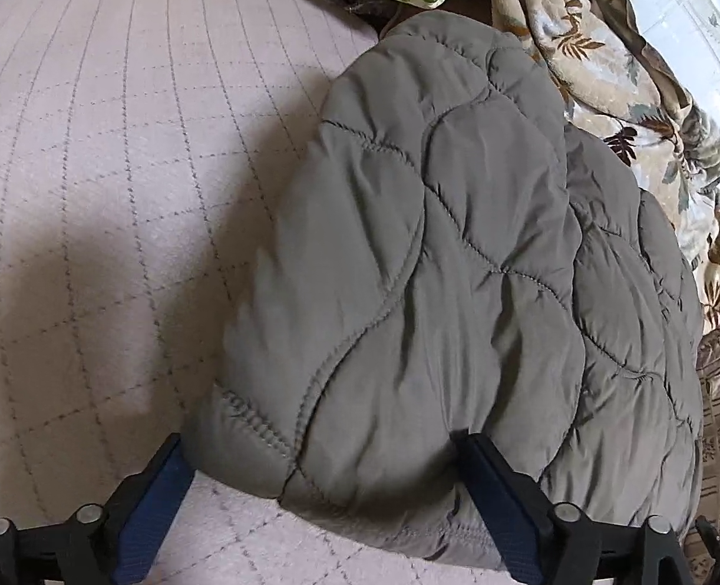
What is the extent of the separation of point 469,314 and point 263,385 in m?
0.067

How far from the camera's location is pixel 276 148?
21.4 centimetres

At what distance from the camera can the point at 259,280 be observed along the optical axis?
0.093 metres

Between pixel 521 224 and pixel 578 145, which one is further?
pixel 578 145

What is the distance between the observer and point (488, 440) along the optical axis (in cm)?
9.6

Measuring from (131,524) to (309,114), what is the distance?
0.875ft

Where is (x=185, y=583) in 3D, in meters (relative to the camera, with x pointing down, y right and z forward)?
(0.108, -0.065, 0.092)

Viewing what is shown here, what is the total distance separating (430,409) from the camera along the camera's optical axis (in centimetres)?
9.6

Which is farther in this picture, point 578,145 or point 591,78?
point 591,78

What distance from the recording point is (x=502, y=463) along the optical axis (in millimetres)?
86

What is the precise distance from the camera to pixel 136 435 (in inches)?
4.33

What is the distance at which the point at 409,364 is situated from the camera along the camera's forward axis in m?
0.096

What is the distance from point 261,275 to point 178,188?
0.110m

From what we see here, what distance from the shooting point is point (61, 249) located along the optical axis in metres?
0.120

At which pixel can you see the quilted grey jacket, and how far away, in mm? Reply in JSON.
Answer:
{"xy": [449, 273], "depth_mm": 112}

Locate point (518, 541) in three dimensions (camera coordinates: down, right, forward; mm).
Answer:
(56, 39, 65)

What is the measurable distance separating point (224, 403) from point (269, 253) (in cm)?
4.2

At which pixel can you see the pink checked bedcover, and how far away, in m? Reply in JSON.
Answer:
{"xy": [66, 208], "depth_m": 0.128}

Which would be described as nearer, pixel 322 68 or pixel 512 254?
pixel 512 254
